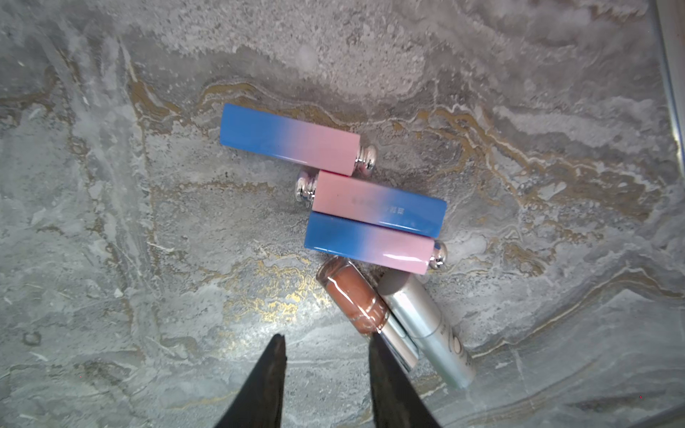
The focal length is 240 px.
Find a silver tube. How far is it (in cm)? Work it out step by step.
Location: (403, 291)
Edges: (388, 271), (469, 384)
Span in the image = sqrt((469 - 388)^2 + (384 - 271)^2) = 139 px
True span ≈ 8.2 cm
Distance from the camera = focal length * true span / span in the image = 240 * 8.2 / 139 = 14.2 cm
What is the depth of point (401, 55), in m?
0.13
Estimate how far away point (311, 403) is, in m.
0.17
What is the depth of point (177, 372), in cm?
16.9
